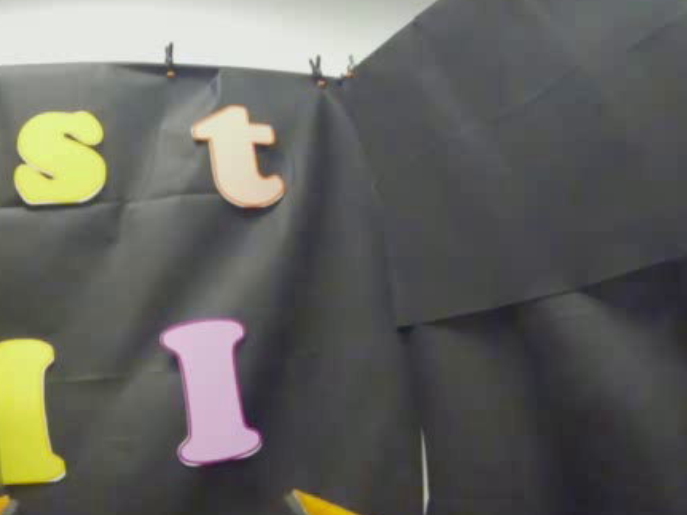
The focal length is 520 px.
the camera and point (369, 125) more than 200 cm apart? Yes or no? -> no
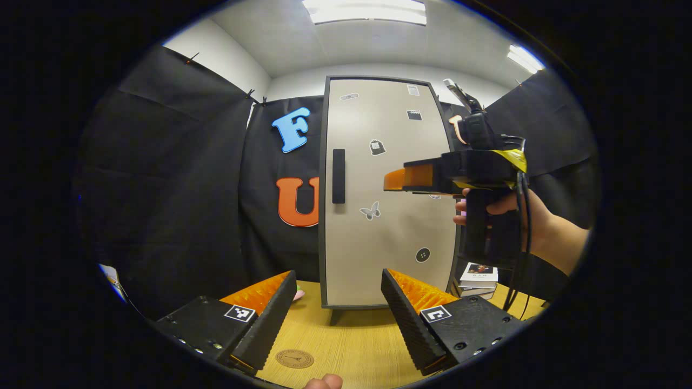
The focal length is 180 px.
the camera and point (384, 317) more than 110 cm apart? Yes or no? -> no
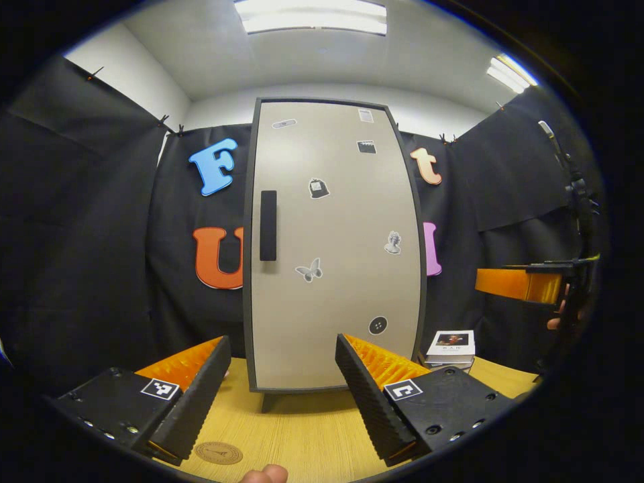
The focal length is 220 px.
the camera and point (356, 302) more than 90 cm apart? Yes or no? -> no
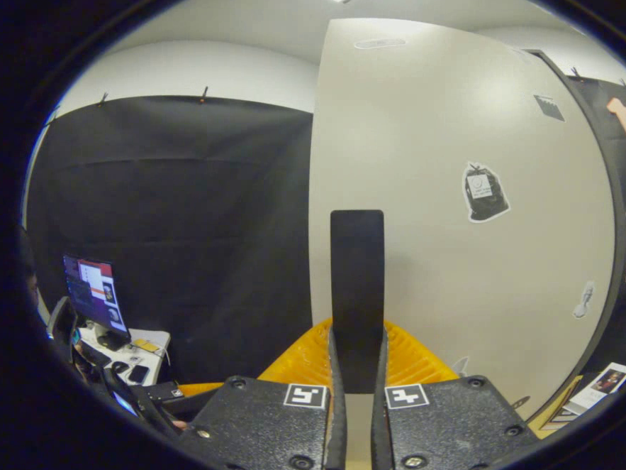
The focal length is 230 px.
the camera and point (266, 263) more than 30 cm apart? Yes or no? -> yes
